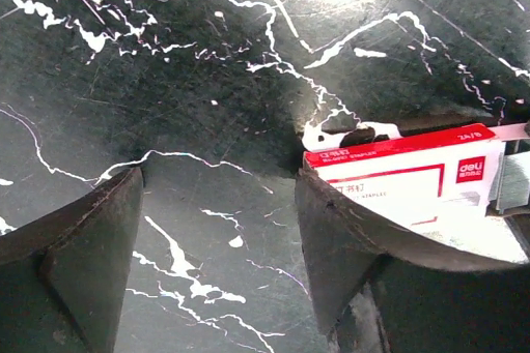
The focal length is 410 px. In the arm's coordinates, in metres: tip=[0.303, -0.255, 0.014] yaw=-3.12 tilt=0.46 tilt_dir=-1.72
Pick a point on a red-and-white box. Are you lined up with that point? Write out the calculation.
Red-and-white box: pixel (422, 179)
Going straight down, the gripper lands at: (216, 173)
Error right in the picture ~ 0.073 m
Error up in the picture ~ 0.002 m
Picture right, in the arm's axes = (cos(yaw), sin(yaw)) = (cos(-3.12), sin(-3.12)) = (-1.000, -0.022)
Picture up, in the arm's axes = (-sin(yaw), cos(yaw)) = (0.022, -1.000)
Move = error right * picture right + error up * picture up = 0.073 * (-1.000, -0.022) + 0.002 * (0.022, -1.000) = (-0.073, -0.004) m
Goal = tip + move = (0.303, -0.255) + (-0.073, -0.004) = (0.230, -0.259) m
Length of the move = sqrt((-0.073)**2 + (-0.004)**2) = 0.073 m
Lined up (within 0.02 m)? 0.073 >= 0.02, so no
